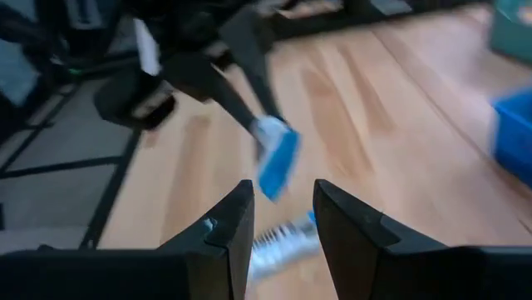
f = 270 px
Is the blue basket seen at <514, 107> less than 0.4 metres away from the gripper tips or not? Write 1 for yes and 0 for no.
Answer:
1
